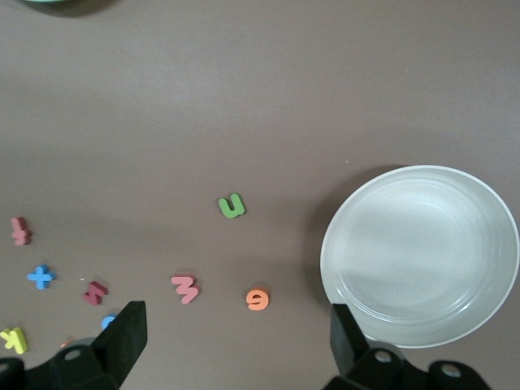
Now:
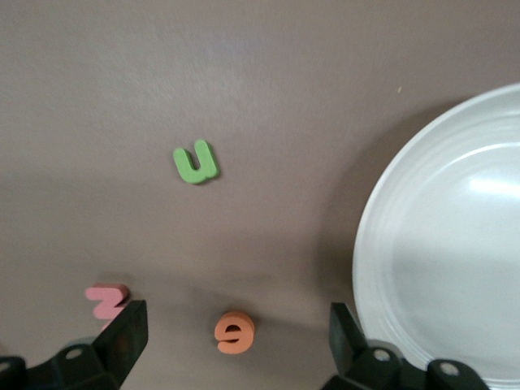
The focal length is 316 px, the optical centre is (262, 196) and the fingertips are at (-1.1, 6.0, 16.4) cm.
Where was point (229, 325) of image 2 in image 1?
[255, 294]
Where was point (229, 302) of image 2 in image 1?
[254, 281]
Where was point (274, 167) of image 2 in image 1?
[276, 208]
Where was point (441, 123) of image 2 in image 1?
[370, 184]
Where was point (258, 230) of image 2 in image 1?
[268, 243]
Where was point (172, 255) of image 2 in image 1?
[219, 257]
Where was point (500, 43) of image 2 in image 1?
[406, 135]
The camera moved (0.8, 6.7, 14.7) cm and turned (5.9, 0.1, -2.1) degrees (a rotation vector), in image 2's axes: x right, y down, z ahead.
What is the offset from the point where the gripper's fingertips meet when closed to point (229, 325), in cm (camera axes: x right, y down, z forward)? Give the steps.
In image 1: (255, 294)
Lens distortion: small
With the camera's turn undone = (255, 294) rotated by (-5.9, -0.1, 2.1) degrees = (250, 331)
Shift in x = 250 - 229 = 21 px
Pixels from centre = 250 - 262 = -12 px
Depth = (focal length * move right - pixels from centre * move ahead) / shift = (316 * 0.8 - (-12) * 14.7) / 21 = (252.8 - (-176.4)) / 21 = 429.2 / 21 = 20.4 cm
Right of the camera = (x - centre x) * depth / focal length = (229 - 262) * 20.4 / 316 = -2.1 cm
Down from the camera = (y - centre y) * depth / focal length = (325 - 196) * 20.4 / 316 = 8.3 cm
From the fingertips = (right, down, depth) - fingertips = (-2.1, 8.3, 20.4) - (-1.1, 6.0, 16.4) = (-1.0, 2.3, 4.0) cm
If I closed now, would that point be between the fingertips? no
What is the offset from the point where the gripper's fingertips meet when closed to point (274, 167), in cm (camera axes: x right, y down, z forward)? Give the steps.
In image 1: (276, 208)
Lens distortion: small
With the camera's turn undone = (276, 208) rotated by (-5.9, -0.1, 2.1) degrees = (275, 241)
Shift in y = 241 - 167 = 74 px
Pixels from centre = 241 - 196 = 45 px
Depth = (focal length * move down - pixels from centre * move ahead) / shift = (316 * 6.7 - 45 * 14.7) / 74 = (2117.2 - 661.5) / 74 = 1455.7 / 74 = 19.7 cm
Right of the camera = (x - centre x) * depth / focal length = (274 - 262) * 19.7 / 316 = 0.7 cm
Down from the camera = (y - centre y) * depth / focal length = (167 - 196) * 19.7 / 316 = -1.8 cm
From the fingertips = (right, down, depth) - fingertips = (0.7, -1.8, 19.7) - (-1.1, 6.0, 16.4) = (1.8, -7.8, 3.3) cm
If I closed now, would that point be between the fingertips? no
